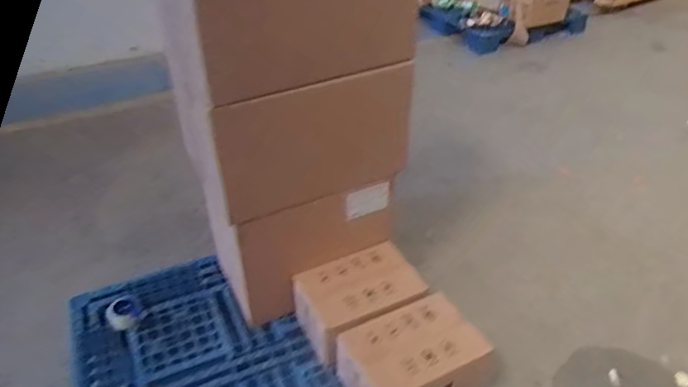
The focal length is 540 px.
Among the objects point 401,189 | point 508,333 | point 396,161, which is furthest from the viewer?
point 401,189

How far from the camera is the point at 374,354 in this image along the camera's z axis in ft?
4.795

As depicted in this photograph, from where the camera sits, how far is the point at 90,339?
165.3 centimetres

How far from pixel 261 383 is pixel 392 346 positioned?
402 millimetres

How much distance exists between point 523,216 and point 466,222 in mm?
238

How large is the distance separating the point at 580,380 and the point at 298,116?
1229 mm

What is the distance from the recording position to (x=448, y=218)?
7.275 ft

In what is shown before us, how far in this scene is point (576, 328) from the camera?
185.0 cm

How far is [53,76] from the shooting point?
225.2 cm

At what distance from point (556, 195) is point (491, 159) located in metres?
0.336

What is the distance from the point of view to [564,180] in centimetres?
240.8

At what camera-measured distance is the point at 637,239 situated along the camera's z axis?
2.195 m

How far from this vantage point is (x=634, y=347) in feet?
5.880

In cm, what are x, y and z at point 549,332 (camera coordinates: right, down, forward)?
(70.6, 47.6, 184.9)

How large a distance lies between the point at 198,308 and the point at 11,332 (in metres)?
0.544

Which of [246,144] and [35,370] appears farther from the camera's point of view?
[35,370]

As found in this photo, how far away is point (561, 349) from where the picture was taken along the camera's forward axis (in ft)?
5.870

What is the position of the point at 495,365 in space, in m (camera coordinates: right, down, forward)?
(0.478, 0.541, 1.695)

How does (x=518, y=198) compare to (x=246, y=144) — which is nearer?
(x=246, y=144)

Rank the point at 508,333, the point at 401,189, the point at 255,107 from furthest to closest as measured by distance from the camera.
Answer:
the point at 401,189, the point at 508,333, the point at 255,107

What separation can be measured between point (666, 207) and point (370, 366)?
1692 millimetres

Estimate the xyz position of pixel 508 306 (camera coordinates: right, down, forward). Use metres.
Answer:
(0.601, 0.414, 1.971)

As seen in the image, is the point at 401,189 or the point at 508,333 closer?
the point at 508,333
